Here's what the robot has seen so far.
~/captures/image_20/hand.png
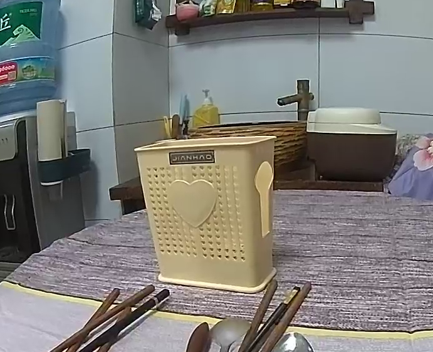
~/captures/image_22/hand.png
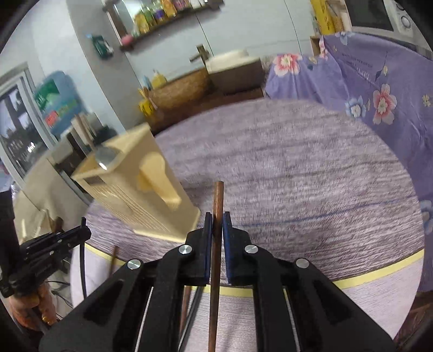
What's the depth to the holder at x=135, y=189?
148 millimetres

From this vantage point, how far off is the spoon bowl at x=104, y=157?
186 millimetres

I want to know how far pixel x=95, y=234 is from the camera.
306 millimetres

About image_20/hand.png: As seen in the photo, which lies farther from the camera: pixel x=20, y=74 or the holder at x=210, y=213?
Pixel x=20, y=74

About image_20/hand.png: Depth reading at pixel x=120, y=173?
1238 millimetres

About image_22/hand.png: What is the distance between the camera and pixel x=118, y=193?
154 millimetres

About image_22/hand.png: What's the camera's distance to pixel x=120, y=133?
900 millimetres

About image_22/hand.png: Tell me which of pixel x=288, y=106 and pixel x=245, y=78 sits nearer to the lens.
Pixel x=288, y=106

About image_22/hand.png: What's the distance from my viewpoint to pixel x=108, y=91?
753 millimetres

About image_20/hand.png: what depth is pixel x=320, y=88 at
1370 millimetres

